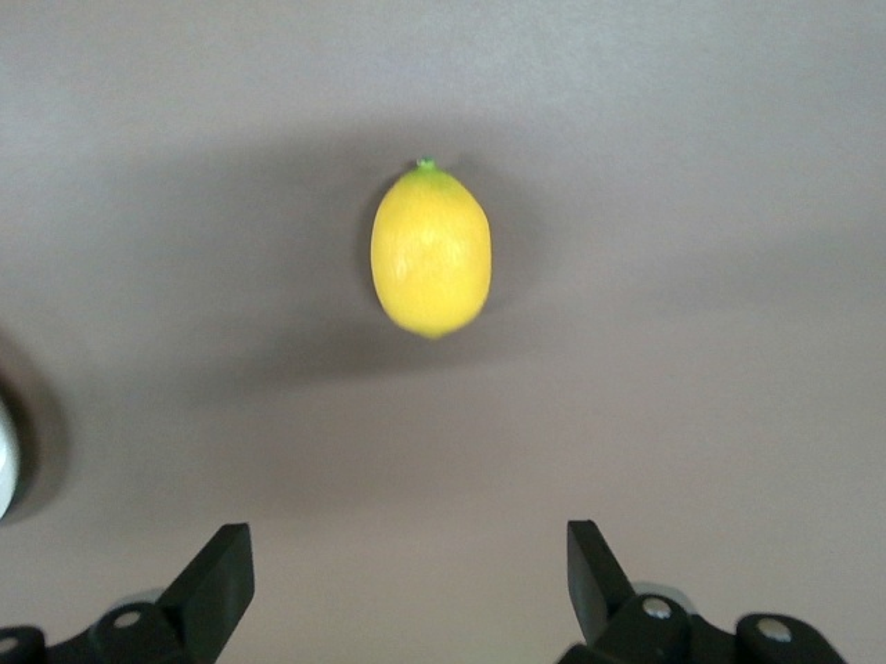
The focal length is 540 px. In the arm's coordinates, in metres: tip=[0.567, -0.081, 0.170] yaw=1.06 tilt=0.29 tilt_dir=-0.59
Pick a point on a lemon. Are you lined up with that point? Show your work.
Lemon: at (432, 245)
Where the gripper would land: (431, 315)
Error right in the picture ≈ 0.004 m
Error up in the picture ≈ 0.058 m
Picture right, in the arm's axes = (cos(yaw), sin(yaw)) = (cos(1.06), sin(1.06)) = (0.489, 0.872)
Picture up, in the arm's axes = (-sin(yaw), cos(yaw)) = (-0.872, 0.489)
Move = error right · picture right + error up · picture up = 0.004 · (0.489, 0.872) + 0.058 · (-0.872, 0.489) = (-0.049, 0.032) m
New position = tip + move = (0.567, -0.081) + (-0.049, 0.032) = (0.518, -0.049) m
Length of the move = √((-0.049)² + 0.032²) = 0.059 m
Lined up (within 0.02 m)? 0.059 ≥ 0.02, so no
